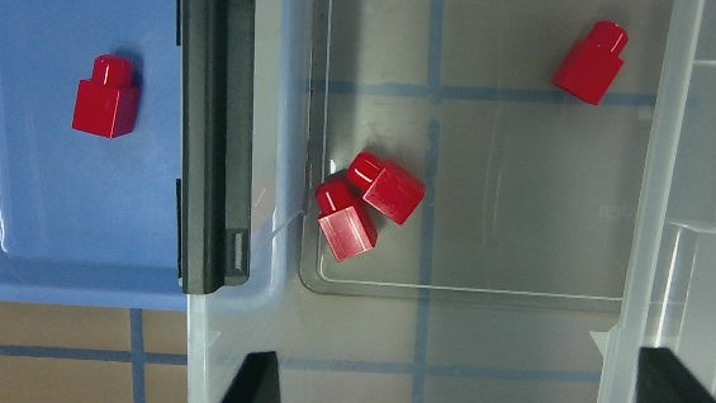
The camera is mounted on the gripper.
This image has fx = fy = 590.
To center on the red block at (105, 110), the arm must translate left.
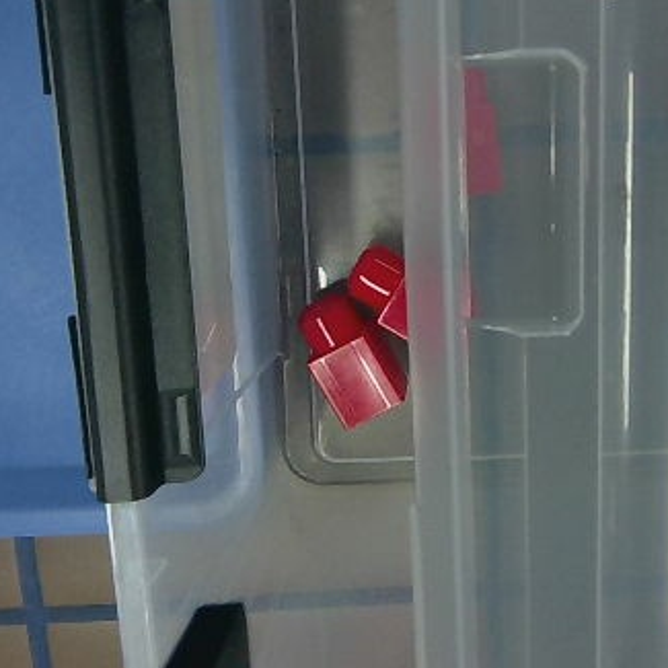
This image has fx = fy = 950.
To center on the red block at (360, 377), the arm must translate left.
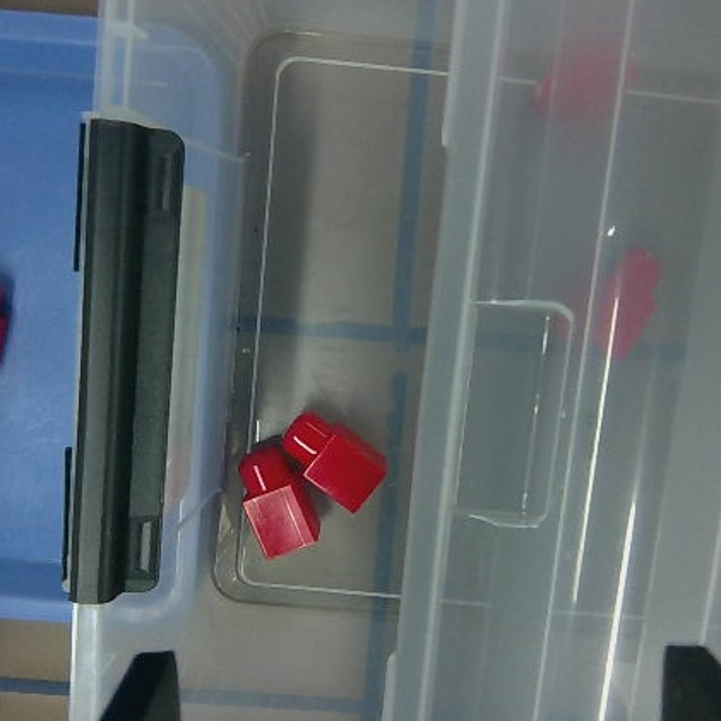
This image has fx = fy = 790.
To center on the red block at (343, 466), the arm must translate left.
